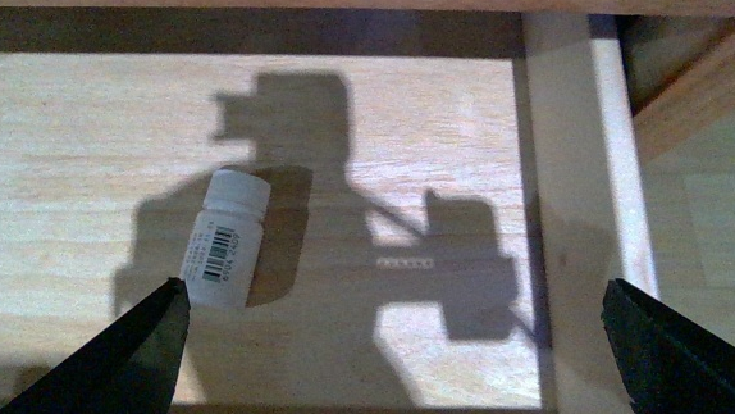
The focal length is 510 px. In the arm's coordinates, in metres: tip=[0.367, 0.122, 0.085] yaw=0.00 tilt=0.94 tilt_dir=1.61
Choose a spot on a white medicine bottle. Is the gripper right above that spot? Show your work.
White medicine bottle: at (227, 240)
Spot straight below the gripper: (383, 359)
Gap right in the image ≈ -0.064 m
Gap up in the image ≈ 0.043 m
Image right, in the arm's axes = (cos(yaw), sin(yaw)) = (cos(0.00), sin(0.00)) = (1.000, 0.000)
Image up, in the arm's axes = (-sin(yaw), cos(yaw)) = (0.000, 1.000)
Move = gap right · image right + gap up · image up = -0.064 · (1.000, 0.000) + 0.043 · (0.000, 1.000) = (-0.064, 0.043) m
Goal = tip + move = (0.367, 0.122) + (-0.064, 0.043) = (0.303, 0.165) m
Distance to move = √((-0.064)² + 0.043²) = 0.077 m
Lined up (within 0.02 m)? 0.077 ≥ 0.02, so no
